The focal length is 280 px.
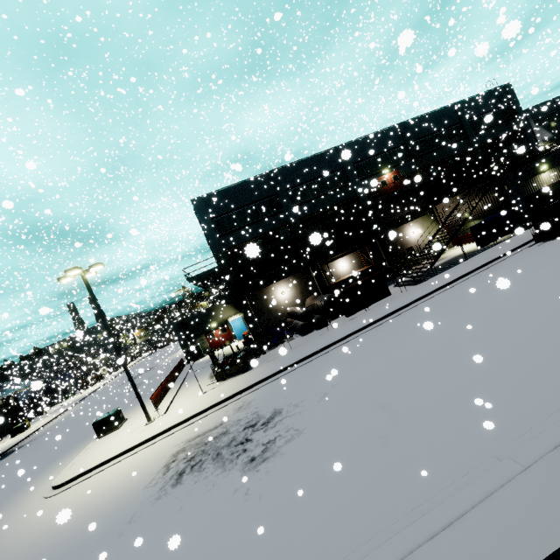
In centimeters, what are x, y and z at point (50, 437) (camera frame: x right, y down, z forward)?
(-2198, 1512, 2680)

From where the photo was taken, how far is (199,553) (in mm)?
6492

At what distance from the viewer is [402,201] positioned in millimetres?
29203

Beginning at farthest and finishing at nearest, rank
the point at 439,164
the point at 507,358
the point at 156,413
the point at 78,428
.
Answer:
the point at 439,164, the point at 78,428, the point at 156,413, the point at 507,358

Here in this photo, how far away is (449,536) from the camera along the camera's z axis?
173 inches

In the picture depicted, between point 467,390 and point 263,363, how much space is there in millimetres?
13198

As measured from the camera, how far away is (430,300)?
16984mm

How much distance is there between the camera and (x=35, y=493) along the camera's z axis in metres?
14.5

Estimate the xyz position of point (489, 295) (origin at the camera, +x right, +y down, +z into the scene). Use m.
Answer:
(10.35, 0.76, 13.83)

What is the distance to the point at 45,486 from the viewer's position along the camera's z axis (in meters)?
14.9

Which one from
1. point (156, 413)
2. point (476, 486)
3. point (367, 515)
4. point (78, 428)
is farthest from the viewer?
point (78, 428)

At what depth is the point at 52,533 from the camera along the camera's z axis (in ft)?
33.1

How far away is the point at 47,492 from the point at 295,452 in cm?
1410

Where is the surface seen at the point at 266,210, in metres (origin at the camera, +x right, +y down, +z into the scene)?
(-1.36, -7.00, 28.17)

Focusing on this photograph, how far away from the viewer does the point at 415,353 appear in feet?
37.3

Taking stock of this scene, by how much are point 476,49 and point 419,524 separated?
23.3 feet

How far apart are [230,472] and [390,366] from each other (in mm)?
6966

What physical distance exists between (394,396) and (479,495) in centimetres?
437

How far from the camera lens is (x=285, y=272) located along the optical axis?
26594 mm

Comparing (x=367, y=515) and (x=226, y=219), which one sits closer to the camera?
(x=367, y=515)

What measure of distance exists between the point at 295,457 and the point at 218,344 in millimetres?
27188

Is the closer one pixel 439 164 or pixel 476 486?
pixel 476 486

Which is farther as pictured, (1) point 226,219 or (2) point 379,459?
(1) point 226,219
